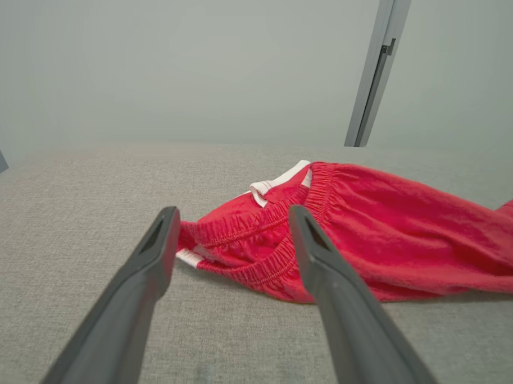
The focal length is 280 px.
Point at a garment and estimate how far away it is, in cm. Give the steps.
Pixel: (429, 245)
Edge pixels: (388, 173), (388, 300)
Apparent span = 300 - 173 = 127 px
Physical span ≈ 9.9 cm
Depth = focal length * physical span / apparent span = 280 * 9.9 / 127 = 21.8 cm
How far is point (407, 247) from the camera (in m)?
0.202
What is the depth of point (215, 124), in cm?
70.9
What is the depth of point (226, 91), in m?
0.664
